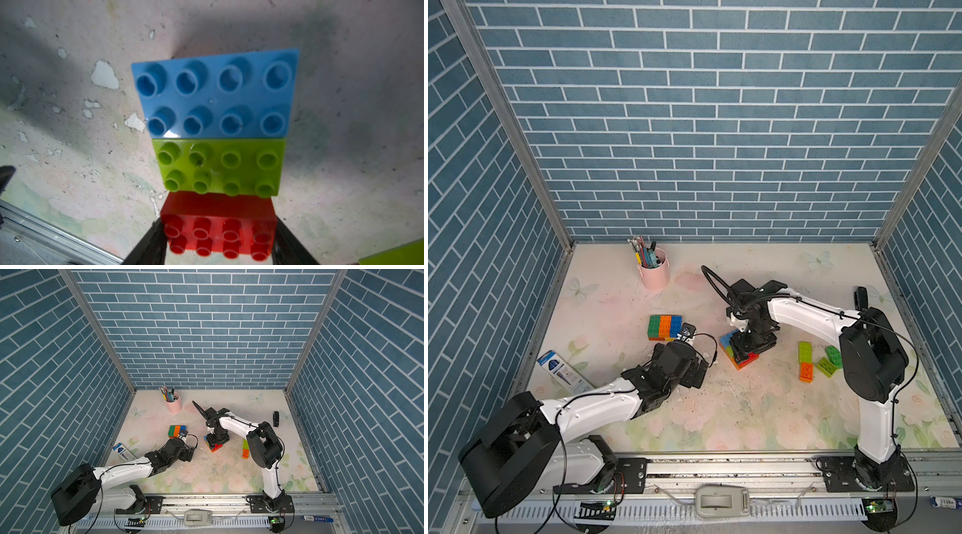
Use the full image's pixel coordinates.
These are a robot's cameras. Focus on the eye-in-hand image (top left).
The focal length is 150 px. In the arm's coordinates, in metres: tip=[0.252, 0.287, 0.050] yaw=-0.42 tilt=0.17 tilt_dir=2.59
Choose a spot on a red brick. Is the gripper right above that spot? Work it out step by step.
Red brick: at (219, 231)
Spot straight below the gripper: (214, 222)
Gap right in the image ≈ 0.005 m
Gap up in the image ≈ 0.007 m (as if seen from straight overhead; perspective puts the point's pixel below the landing spot)
Image right, in the arm's axes = (cos(yaw), sin(yaw)) = (cos(-0.42), sin(-0.42)) = (0.913, -0.408)
Image up, in the arm's axes = (-sin(yaw), cos(yaw)) = (0.408, 0.913)
Move = gap right × image right + gap up × image up = 0.005 × (0.913, -0.408) + 0.007 × (0.408, 0.913) = (0.007, 0.004) m
Goal = tip + move = (0.252, 0.287) + (0.007, 0.004) = (0.259, 0.291) m
Length of the move = √(0.007² + 0.004²) = 0.008 m
Lined up (within 0.02 m)? 0.008 < 0.02, so yes
